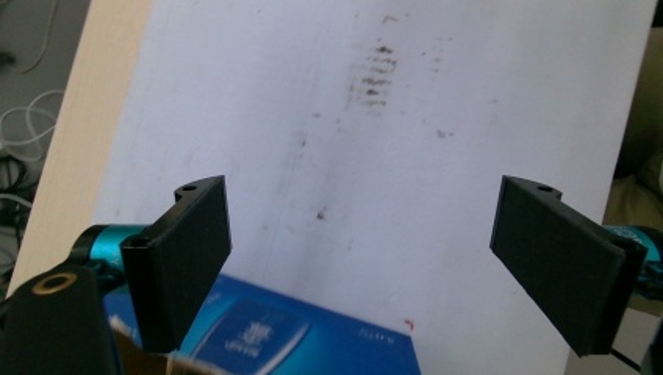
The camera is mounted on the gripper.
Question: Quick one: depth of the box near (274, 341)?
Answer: Approx. 9.8 inches

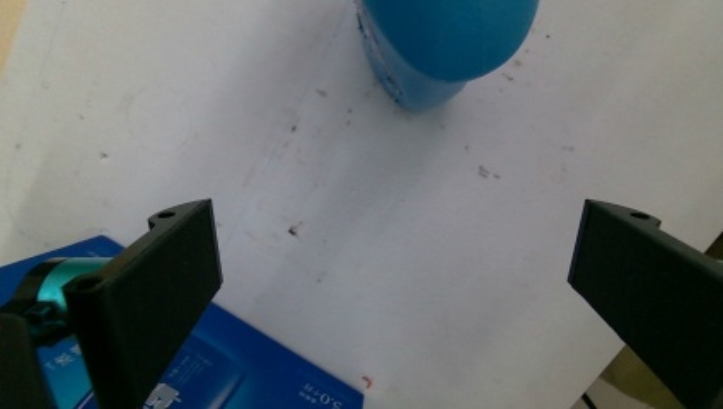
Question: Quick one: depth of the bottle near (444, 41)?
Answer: Approx. 4.0 inches

